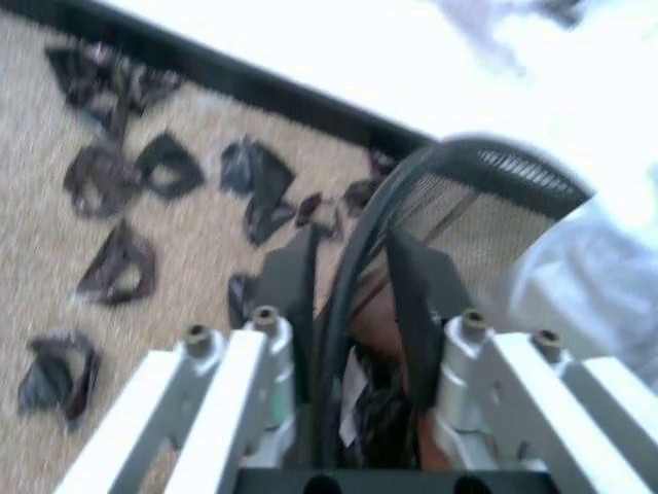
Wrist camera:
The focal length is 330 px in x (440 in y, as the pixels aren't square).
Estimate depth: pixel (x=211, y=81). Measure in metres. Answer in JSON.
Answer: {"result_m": 0.406}
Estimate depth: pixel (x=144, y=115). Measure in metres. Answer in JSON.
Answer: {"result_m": 0.374}
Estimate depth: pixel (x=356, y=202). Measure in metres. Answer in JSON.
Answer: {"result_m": 0.449}
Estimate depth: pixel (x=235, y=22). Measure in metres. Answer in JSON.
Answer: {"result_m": 0.356}
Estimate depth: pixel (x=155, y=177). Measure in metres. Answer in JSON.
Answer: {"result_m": 0.359}
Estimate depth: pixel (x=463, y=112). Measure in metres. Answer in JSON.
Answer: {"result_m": 0.442}
